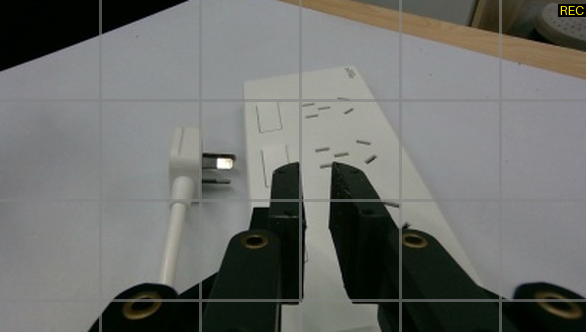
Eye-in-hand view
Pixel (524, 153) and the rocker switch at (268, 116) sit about 6 in from each other.
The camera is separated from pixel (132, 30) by 15 in.
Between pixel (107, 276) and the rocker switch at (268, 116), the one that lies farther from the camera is the rocker switch at (268, 116).
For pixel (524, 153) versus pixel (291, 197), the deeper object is pixel (524, 153).
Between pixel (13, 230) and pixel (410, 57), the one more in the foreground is pixel (13, 230).
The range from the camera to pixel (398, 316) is 3 in.
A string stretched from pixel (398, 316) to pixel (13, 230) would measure 9 in.
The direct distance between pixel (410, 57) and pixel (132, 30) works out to 13 in.
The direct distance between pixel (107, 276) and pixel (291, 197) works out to 5 in.
